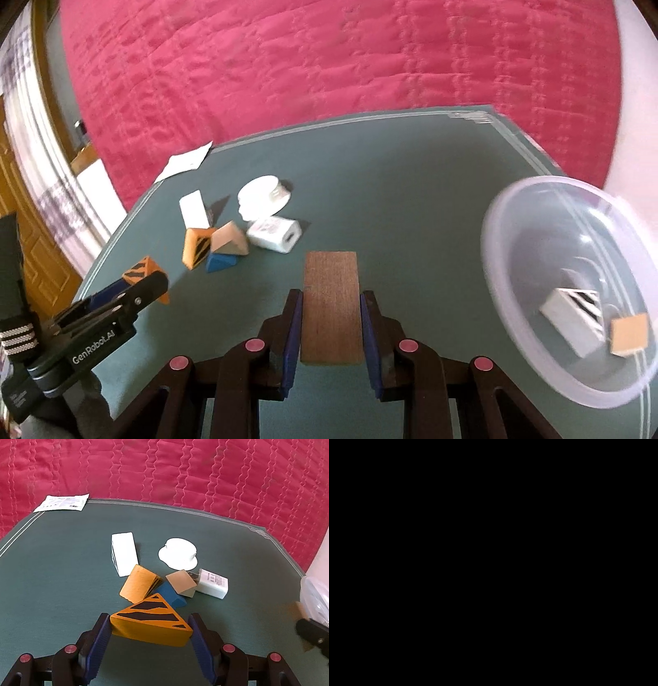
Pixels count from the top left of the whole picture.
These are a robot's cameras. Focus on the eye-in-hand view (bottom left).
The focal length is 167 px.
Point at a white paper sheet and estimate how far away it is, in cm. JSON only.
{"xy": [62, 503], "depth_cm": 38.9}
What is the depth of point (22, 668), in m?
0.051
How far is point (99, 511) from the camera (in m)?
0.384
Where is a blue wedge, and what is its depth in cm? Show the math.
Location: (171, 596)
Edges: (159, 585), (180, 607)
Span in pixels = sqrt((180 - 159)^2 + (607 - 585)^2) = 30 px
True span ≈ 3.7 cm
Depth = focal length * true span / span in pixels = 167 * 3.7 / 30 = 20.6 cm
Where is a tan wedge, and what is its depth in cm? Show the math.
Location: (181, 584)
Edges: (174, 572), (193, 596)
Span in pixels = sqrt((193 - 174)^2 + (596 - 572)^2) = 31 px
True span ≈ 3.8 cm
Depth = focal length * true span / span in pixels = 167 * 3.8 / 31 = 20.5 cm
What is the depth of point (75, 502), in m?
0.397
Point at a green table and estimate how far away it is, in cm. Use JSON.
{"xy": [42, 588], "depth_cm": 18.6}
